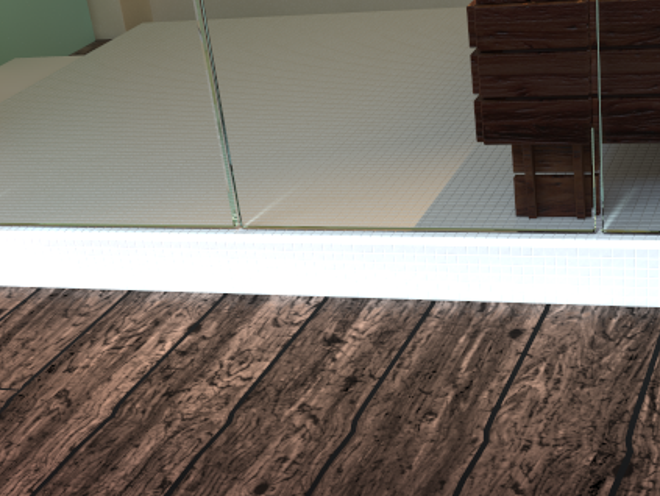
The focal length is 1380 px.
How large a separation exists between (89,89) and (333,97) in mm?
490

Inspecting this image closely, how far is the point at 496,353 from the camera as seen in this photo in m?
2.36

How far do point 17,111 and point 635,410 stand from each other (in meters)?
1.35

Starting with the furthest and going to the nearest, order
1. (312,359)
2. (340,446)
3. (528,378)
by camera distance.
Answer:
(312,359), (528,378), (340,446)

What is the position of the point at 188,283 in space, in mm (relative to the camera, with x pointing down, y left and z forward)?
(70, 284, 2758)

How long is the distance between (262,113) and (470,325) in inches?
21.4

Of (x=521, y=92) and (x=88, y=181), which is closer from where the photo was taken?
(x=521, y=92)

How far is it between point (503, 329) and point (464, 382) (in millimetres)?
207

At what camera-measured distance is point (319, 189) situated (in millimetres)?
2600

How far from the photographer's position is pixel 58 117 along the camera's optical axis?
271cm

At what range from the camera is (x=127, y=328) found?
2.63 metres

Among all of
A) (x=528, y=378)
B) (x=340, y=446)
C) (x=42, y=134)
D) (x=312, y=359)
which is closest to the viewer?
(x=340, y=446)

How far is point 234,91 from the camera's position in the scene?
2566mm

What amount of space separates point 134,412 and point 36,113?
2.39 ft

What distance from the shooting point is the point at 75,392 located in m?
2.39

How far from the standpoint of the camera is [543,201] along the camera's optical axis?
2.47 meters

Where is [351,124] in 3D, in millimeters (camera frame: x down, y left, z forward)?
(-221, -38, 2521)

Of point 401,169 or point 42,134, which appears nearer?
point 401,169

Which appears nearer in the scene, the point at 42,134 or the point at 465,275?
the point at 465,275

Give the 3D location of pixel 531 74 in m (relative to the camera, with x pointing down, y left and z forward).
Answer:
(-0.29, -0.34, 2.38)

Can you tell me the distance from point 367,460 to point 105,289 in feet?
3.13

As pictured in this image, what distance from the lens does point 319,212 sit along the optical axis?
2.62 m

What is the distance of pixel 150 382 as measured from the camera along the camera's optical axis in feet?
7.87
